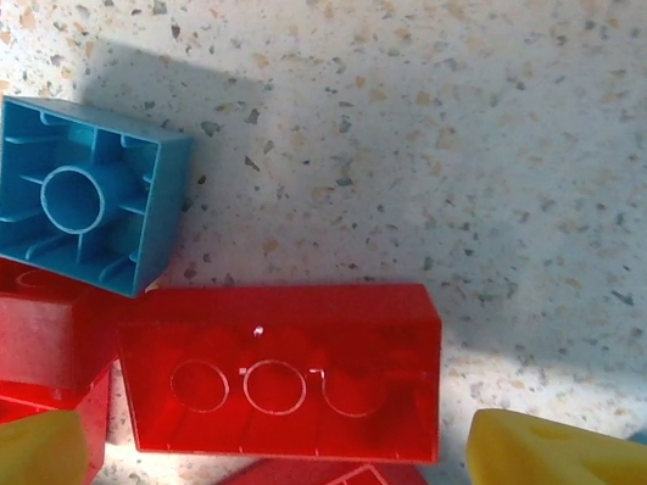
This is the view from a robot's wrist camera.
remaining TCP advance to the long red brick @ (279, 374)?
9 mm
